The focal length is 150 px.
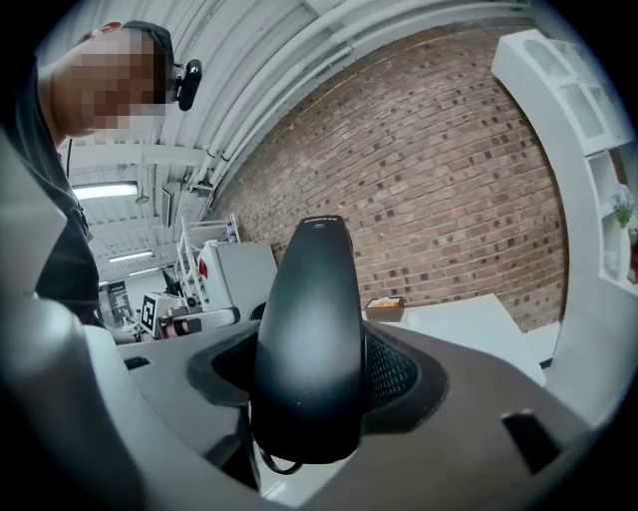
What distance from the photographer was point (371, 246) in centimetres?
92.3

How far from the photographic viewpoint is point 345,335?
84 mm

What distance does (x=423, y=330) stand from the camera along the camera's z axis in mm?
567

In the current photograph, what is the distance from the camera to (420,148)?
64.5cm

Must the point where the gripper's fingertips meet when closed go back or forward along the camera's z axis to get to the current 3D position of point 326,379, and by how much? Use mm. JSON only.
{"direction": "back", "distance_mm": 40}

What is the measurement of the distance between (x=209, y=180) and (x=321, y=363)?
7.577ft

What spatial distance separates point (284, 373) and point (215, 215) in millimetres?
2909

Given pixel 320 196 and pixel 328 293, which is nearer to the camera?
pixel 328 293

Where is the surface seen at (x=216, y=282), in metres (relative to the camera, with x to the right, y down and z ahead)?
(-0.731, 0.238, 0.973)

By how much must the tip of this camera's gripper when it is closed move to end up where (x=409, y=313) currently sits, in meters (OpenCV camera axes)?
(0.456, 0.254, 0.522)

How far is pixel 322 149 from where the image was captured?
99.1cm

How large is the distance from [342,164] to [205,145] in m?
1.804

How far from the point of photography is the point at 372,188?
2.800ft

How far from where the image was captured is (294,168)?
1.168 meters

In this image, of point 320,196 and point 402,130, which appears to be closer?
point 402,130

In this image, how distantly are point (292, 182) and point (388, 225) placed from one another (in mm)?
844

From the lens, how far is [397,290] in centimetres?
86.5

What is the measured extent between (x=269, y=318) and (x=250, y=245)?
125.2cm

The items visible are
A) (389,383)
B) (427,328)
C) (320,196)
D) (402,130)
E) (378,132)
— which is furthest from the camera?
(320,196)

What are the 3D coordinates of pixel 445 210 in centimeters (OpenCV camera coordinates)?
(68.6, -21.6, 64.3)

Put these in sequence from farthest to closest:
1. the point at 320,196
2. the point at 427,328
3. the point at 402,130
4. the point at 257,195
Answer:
the point at 257,195 → the point at 320,196 → the point at 402,130 → the point at 427,328

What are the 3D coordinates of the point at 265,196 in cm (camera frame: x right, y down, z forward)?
(-51.4, -55.1, 143.0)

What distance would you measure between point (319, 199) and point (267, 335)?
1.090 metres

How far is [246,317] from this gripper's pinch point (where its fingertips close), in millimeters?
1121

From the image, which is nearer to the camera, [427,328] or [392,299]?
[427,328]

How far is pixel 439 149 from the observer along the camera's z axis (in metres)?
0.588

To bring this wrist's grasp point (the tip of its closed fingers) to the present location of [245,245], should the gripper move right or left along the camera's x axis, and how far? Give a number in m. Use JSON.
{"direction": "left", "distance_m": 0.583}
